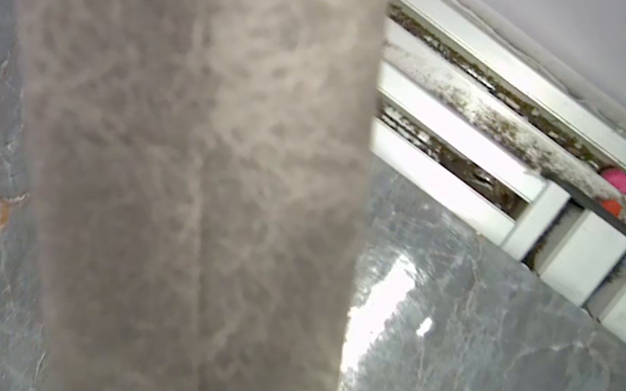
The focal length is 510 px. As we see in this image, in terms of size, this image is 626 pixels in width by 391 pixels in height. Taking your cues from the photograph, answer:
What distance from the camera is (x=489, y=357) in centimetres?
21.2

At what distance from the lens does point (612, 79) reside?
23.1 cm

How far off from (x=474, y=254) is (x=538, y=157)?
0.061m

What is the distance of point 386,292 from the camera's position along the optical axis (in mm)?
201

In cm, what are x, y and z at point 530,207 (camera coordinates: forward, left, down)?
(22.3, -7.8, 0.4)

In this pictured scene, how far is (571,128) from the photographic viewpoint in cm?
24.4

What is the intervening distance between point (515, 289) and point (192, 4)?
7.34 inches

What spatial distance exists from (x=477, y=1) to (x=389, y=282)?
110mm

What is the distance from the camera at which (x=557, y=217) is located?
8.95 inches

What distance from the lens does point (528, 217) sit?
223 mm

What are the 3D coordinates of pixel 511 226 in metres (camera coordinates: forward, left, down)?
(0.223, -0.072, 0.011)

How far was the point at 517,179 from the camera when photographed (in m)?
0.220

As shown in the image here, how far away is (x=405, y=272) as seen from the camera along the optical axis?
20.1 centimetres

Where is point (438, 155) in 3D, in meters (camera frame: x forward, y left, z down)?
(0.217, -0.045, -0.015)

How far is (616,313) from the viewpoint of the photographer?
0.771 ft
